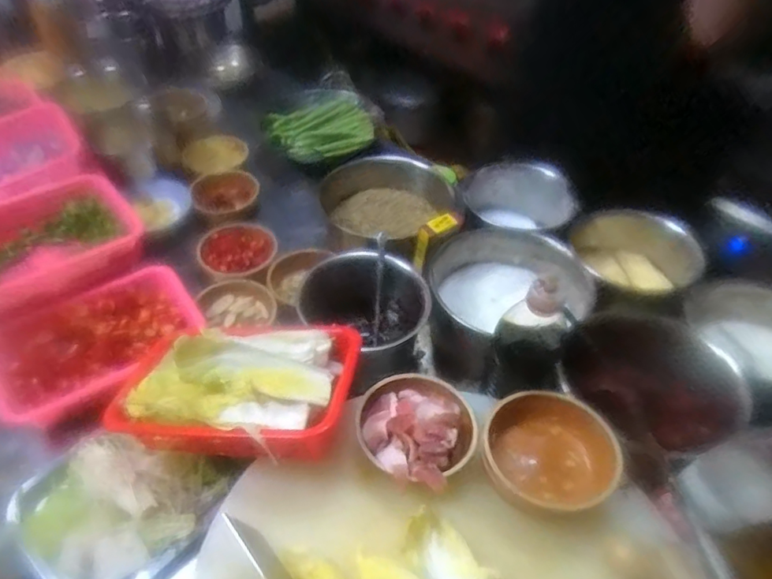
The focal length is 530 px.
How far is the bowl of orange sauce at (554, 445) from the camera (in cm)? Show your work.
Opposite edges: (484, 452), (622, 452)
Physical size ≈ 13.0 cm
Size in pixels = 622 - 484 = 138 px
Distance from the camera = focal length × physical size / size in pixels = 530 × 13.0 / 138 = 49.9 cm
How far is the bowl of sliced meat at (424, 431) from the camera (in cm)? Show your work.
Opposite edges: (356, 431), (477, 431)
Physical size ≈ 11.8 cm
Size in pixels = 477 - 356 = 121 px
Distance from the camera = focal length × physical size / size in pixels = 530 × 11.8 / 121 = 51.7 cm
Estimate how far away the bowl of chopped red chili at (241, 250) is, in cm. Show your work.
Opposite edges: (196, 250), (277, 250)
Physical size ≈ 12.3 cm
Size in pixels = 277 - 196 = 81 px
Distance from the camera = focal length × physical size / size in pixels = 530 × 12.3 / 81 = 80.5 cm
